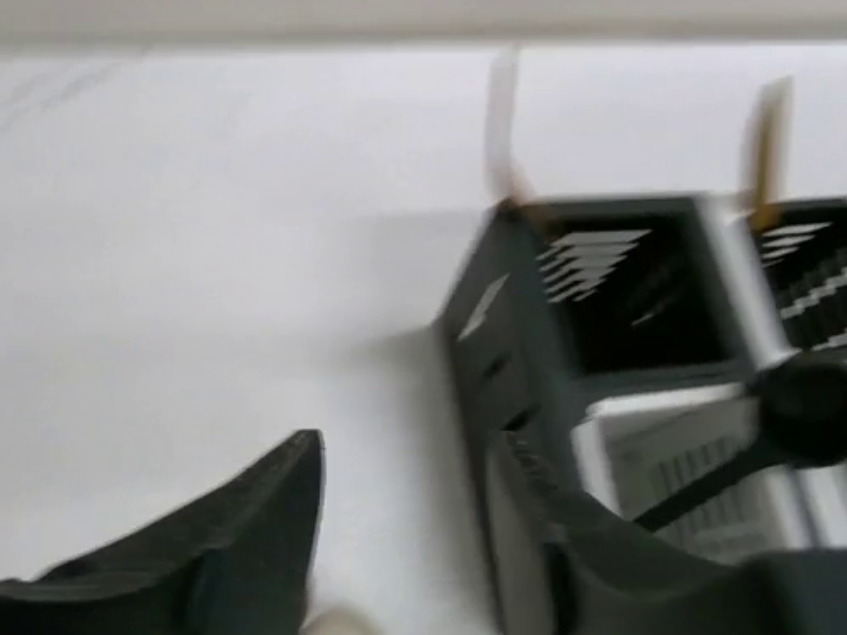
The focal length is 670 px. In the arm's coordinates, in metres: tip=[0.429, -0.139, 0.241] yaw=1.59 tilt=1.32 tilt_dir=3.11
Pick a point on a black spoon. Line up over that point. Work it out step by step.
Black spoon: pixel (820, 412)
Going straight down, the gripper lands at: (332, 576)
Gap right in the image: about 0.173 m
Gap up in the image: about 0.043 m
Image right, in the arm's axes = (cos(yaw), sin(yaw)) = (cos(1.59), sin(1.59)) = (-0.019, 1.000)
Image up, in the arm's axes = (-sin(yaw), cos(yaw)) = (-1.000, -0.019)
Move = gap right * image right + gap up * image up = 0.173 * (-0.019, 1.000) + 0.043 * (-1.000, -0.019) = (-0.046, 0.172) m
New position = tip + move = (0.429, -0.139) + (-0.046, 0.172) = (0.383, 0.033) m
Length of the move = sqrt((-0.046)^2 + 0.172^2) = 0.178 m
Lined up before moving (within 0.02 m)? 0.178 >= 0.02, so no
